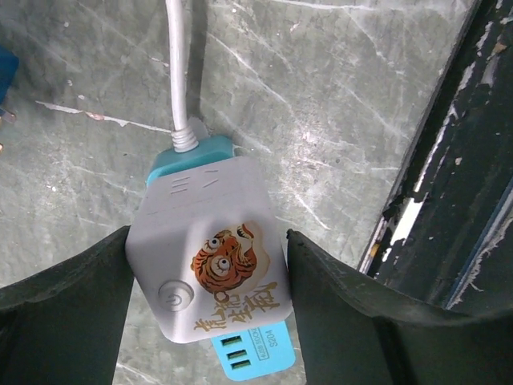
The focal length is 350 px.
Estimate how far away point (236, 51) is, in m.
0.186
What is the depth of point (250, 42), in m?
0.184
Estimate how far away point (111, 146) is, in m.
0.201
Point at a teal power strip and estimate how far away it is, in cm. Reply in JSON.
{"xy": [255, 350], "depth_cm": 22.4}
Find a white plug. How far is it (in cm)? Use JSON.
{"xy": [206, 257], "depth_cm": 12.3}
